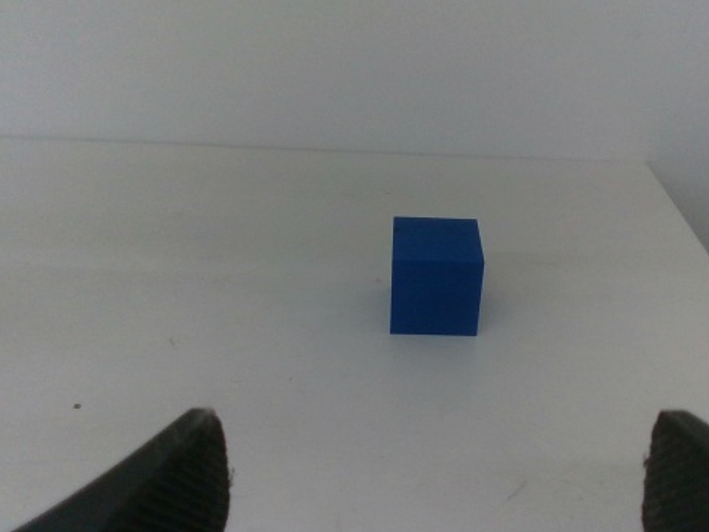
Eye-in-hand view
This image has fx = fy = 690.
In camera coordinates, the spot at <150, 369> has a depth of 37.5 cm.
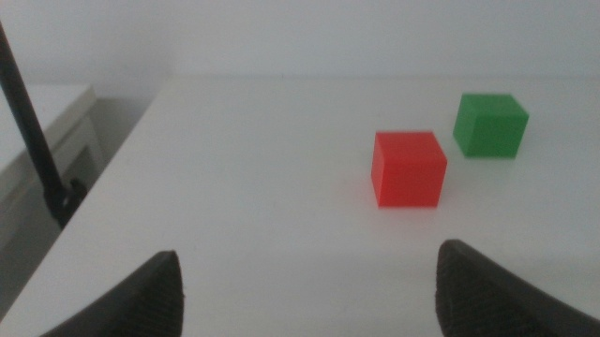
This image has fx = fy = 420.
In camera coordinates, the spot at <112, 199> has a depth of 39.5 cm.
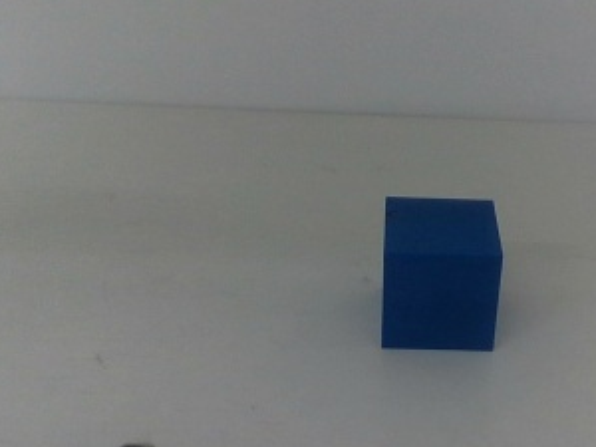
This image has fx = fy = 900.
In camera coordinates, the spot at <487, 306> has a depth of 38.1 cm.
